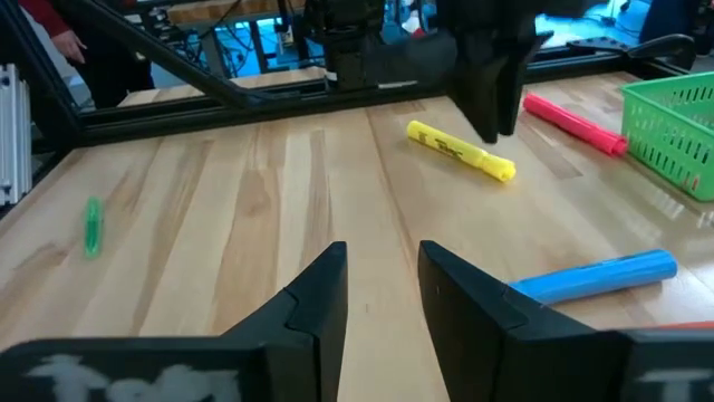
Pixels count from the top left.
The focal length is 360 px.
As far as I can tell, pixel [138, 254] is 29.0 cm from the camera.
Depth-wise, of pixel [644, 243] and pixel [462, 324], the nearer is pixel [462, 324].
Pixel [47, 321] and pixel [462, 324] are 29.4 cm apart.
The distance from the camera to pixel [436, 199] comes out to 30.8 cm.
Seen from the camera, pixel [252, 212] lies at a depth of 31.8 cm.
Pixel [47, 321] sits 24.5 cm from the camera.
Looking through the camera, pixel [388, 268] is about 25.3 cm away.
The real-world distance between pixel [436, 199] and pixel [252, 212] is approximately 16.0 cm.
